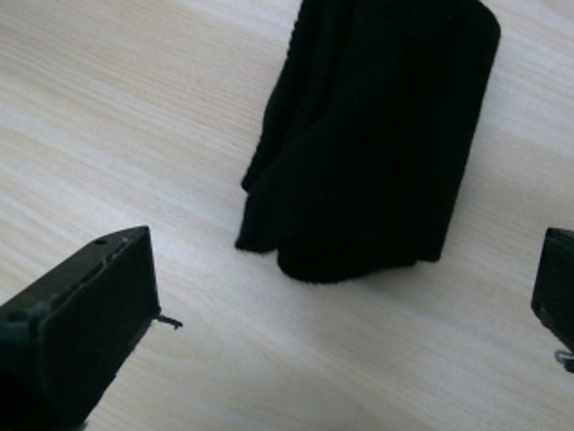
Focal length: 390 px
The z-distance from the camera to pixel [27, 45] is 188 mm.
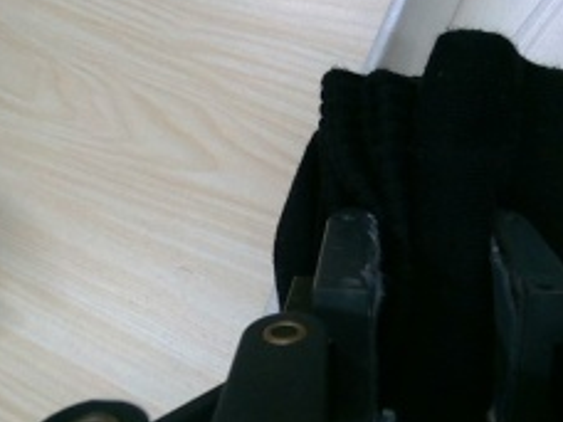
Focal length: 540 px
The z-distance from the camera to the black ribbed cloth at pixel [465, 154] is 97 mm.
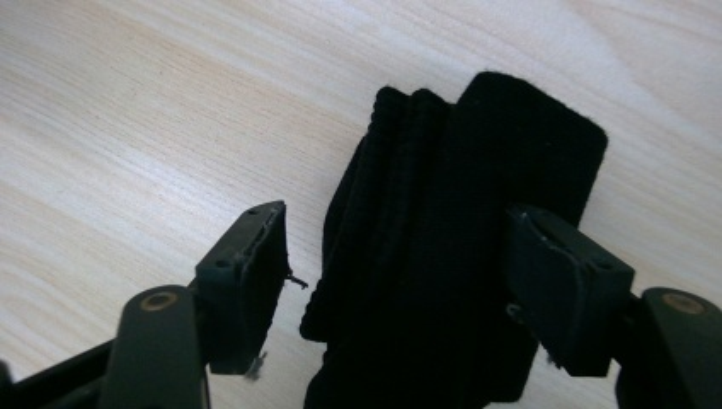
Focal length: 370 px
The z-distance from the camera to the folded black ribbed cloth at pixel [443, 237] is 94 mm.
